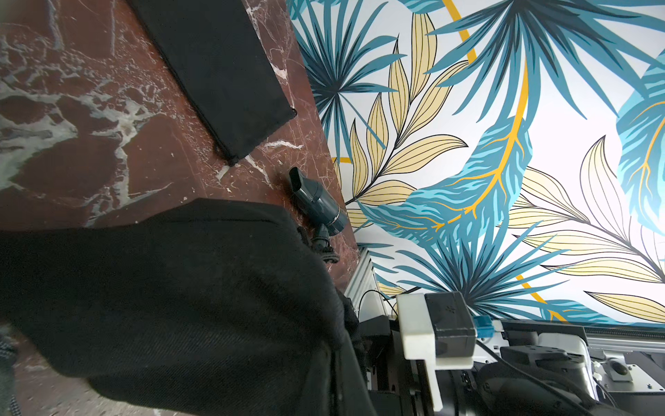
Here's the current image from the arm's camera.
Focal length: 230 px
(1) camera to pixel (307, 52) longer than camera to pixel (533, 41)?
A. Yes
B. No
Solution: A
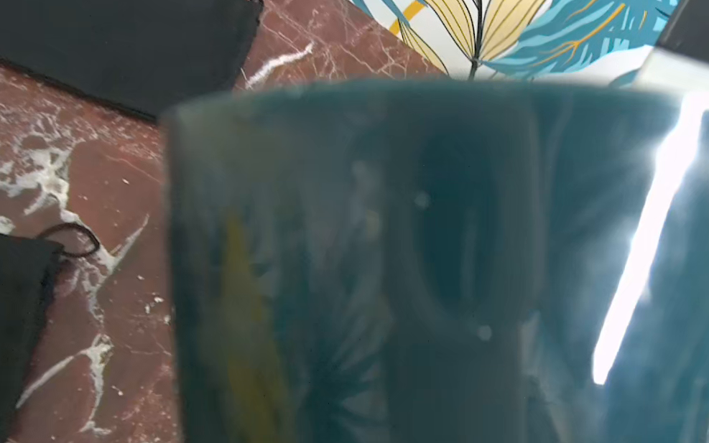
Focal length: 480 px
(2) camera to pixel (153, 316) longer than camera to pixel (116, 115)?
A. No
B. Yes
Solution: A
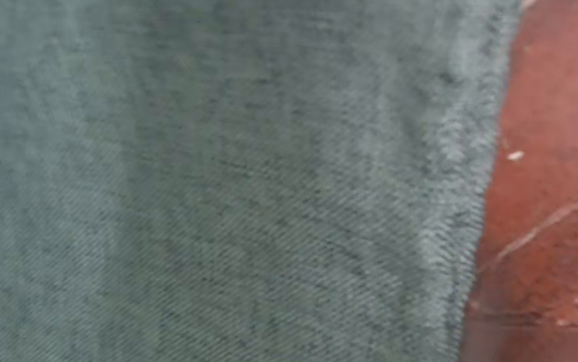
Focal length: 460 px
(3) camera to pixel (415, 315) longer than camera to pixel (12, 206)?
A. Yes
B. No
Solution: B
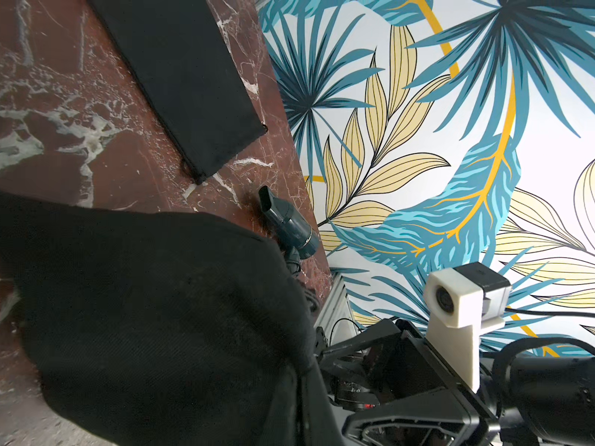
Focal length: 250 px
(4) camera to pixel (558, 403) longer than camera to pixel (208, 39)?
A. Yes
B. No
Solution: B
